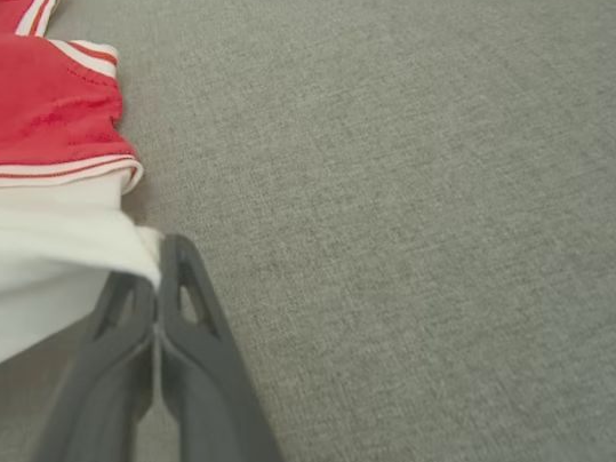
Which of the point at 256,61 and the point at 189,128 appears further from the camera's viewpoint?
the point at 256,61

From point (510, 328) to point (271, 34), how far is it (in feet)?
0.536

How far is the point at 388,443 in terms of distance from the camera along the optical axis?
134 mm

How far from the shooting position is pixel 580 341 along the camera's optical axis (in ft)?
0.486

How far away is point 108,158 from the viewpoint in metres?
0.184

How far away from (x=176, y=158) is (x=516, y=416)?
0.131 metres

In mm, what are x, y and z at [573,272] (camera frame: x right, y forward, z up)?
(67, 160, -11)

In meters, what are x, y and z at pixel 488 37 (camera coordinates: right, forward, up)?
(0.068, 0.233, 0.074)

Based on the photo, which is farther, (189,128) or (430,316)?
(189,128)

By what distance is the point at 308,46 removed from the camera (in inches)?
9.46

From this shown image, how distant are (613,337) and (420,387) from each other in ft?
0.154

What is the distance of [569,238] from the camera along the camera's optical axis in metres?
0.167

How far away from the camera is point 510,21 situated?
239 mm

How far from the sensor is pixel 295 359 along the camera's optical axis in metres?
0.147

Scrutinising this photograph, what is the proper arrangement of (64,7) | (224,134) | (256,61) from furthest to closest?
(64,7) > (256,61) > (224,134)

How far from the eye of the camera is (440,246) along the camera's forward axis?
0.167 metres

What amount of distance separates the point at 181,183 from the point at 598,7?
0.576ft

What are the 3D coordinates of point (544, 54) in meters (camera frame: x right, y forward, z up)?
(0.083, 0.222, 0.064)

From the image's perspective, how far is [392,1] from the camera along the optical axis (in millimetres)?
259

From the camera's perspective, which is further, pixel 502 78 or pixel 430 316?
pixel 502 78

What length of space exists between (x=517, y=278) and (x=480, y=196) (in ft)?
0.098

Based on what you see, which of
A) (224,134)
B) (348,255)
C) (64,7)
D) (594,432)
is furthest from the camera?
(64,7)

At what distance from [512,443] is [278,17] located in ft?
0.664
